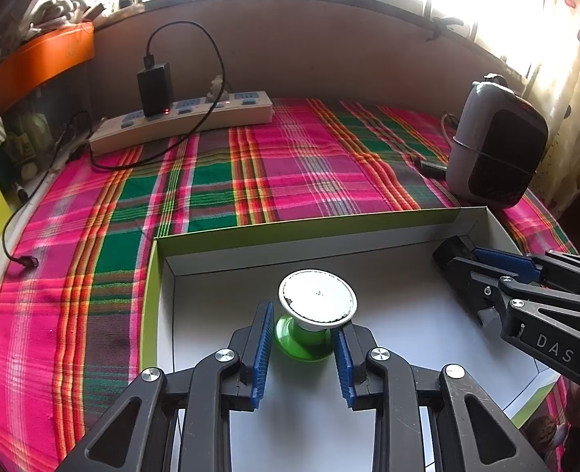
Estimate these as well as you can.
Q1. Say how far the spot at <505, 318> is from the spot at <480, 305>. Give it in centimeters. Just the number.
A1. 4.9

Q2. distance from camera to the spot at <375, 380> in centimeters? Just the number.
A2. 6.9

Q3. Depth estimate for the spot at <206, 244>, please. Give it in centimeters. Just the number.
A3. 12.8

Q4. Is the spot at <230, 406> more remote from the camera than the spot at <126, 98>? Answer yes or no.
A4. No

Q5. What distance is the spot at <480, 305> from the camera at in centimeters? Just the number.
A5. 11.9

